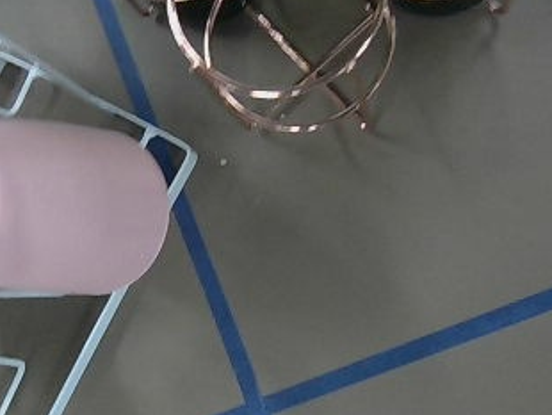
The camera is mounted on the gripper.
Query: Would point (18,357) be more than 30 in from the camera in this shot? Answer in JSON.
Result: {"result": false}
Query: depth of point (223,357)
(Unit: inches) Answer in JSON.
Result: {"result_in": 16.6}
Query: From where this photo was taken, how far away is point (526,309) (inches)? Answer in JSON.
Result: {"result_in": 15.8}
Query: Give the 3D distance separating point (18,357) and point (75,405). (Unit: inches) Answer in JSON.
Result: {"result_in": 1.6}
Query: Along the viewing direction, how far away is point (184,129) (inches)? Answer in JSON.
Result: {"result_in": 17.4}
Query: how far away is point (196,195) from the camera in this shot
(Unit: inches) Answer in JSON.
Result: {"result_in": 17.2}
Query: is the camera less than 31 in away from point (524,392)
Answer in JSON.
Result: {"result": true}
